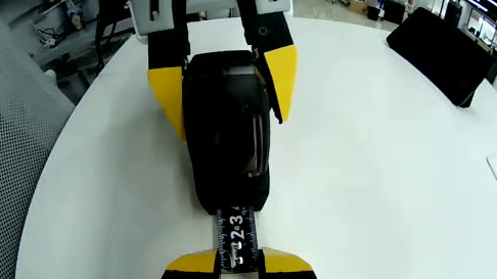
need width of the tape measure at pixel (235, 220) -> About 2.2cm across.
